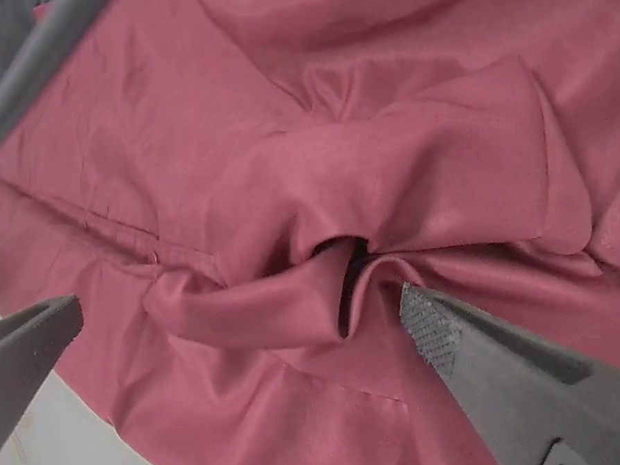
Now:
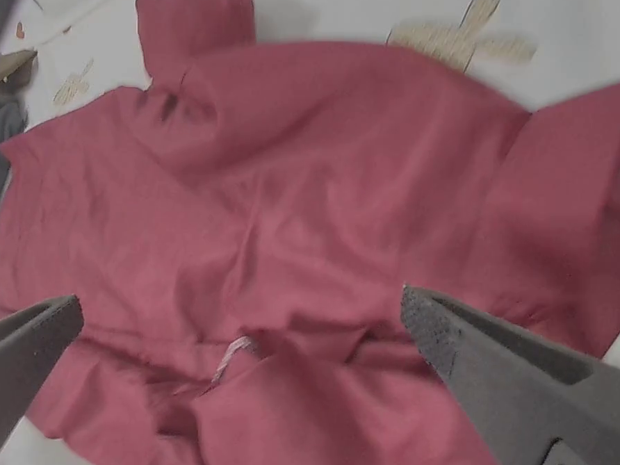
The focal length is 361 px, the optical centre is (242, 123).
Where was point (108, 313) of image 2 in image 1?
[120, 202]
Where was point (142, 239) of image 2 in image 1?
[185, 121]
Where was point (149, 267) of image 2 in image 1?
[188, 154]
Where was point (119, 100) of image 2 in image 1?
out of view
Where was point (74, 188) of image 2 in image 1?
[109, 57]
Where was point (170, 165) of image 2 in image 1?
[247, 32]
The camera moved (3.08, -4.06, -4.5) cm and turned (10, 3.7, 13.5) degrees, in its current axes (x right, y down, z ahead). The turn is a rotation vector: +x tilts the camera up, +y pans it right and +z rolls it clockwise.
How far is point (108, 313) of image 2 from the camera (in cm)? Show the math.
Match in image 1: (120, 202)
Lens distortion: too large to triangulate
Estimated depth ~ 26.0 cm
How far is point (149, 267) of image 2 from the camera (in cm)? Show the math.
Match in image 1: (188, 154)
Lens distortion: too large to triangulate
Estimated depth ~ 24.1 cm
